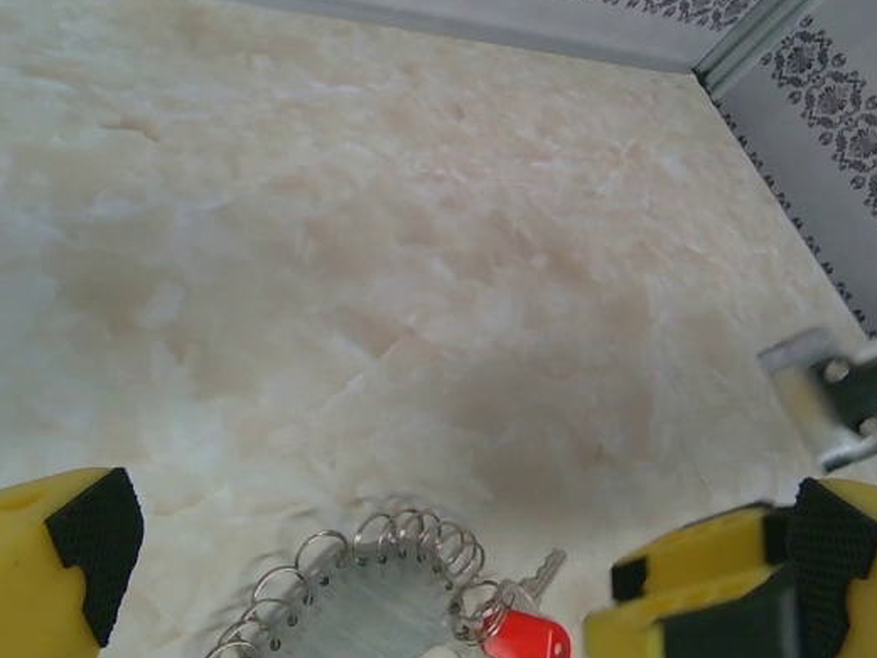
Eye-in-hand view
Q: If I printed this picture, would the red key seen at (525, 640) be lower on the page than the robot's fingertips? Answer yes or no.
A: yes
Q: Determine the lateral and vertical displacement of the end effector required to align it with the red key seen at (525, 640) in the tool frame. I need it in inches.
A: right by 1.1 inches, down by 8.1 inches
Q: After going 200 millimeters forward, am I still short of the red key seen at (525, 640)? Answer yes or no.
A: no
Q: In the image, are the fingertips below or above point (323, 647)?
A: above
